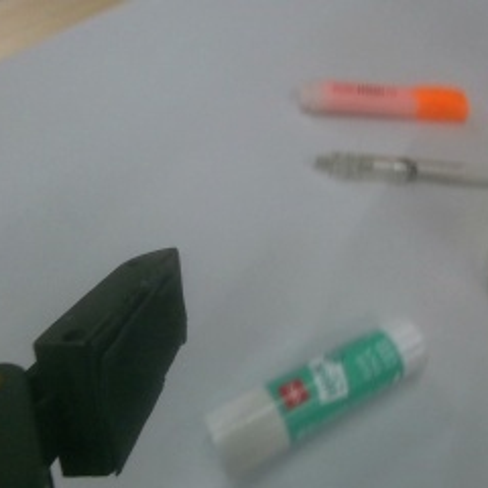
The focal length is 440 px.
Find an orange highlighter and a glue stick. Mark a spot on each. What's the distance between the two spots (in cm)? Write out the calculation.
Orange highlighter: pixel (430, 102), depth ~ 30.5 cm
Glue stick: pixel (283, 411), depth ~ 16.8 cm
Gap across the image ~ 18.7 cm
Depth gap = 30.5 - 16.8 = 13.7 cm
Straight-line distance = sqrt(gap across the image**2 + depth gap**2) = sqrt(18.7**2 + 13.7**2) = 23.2 cm
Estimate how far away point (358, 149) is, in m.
0.289
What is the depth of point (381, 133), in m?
0.300
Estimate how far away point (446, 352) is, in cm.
21.5
